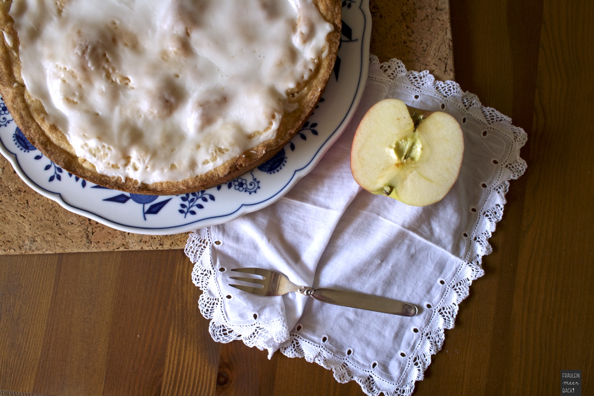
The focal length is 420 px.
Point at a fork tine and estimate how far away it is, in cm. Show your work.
Location: (254, 271)
Endpoints: (231, 269), (271, 272)
Apparent span = √((271 - 231)² + (272 - 269)²) = 40 px
Real span ≈ 3.1 cm
Depth = focal length · real span / apparent span = 420 · 3.1 / 40 = 32.5 cm
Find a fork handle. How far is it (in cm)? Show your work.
Location: (362, 301)
Endpoints: (305, 291), (416, 311)
Apparent span = √((416 - 305)² + (311 - 291)²) = 113 px
Real span ≈ 8.9 cm
Depth = focal length · real span / apparent span = 420 · 8.9 / 113 = 33.1 cm
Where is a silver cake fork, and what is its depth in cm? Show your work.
Location: (320, 292)
Endpoints: (231, 277), (416, 312)
Apparent span = √((416 - 231)² + (312 - 277)²) = 188 px
Real span ≈ 14.8 cm
Depth = focal length · real span / apparent span = 420 · 14.8 / 188 = 33.1 cm
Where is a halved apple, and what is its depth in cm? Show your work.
Location: (406, 153)
Endpoints: (353, 141), (461, 164)
Apparent span = √((461 - 353)² + (164 - 141)²) = 110 px
Real span ≈ 8.1 cm
Depth = focal length · real span / apparent span = 420 · 8.1 / 110 = 30.9 cm
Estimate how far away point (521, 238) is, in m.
0.340
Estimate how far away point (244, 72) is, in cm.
29.3
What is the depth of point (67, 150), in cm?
29.6
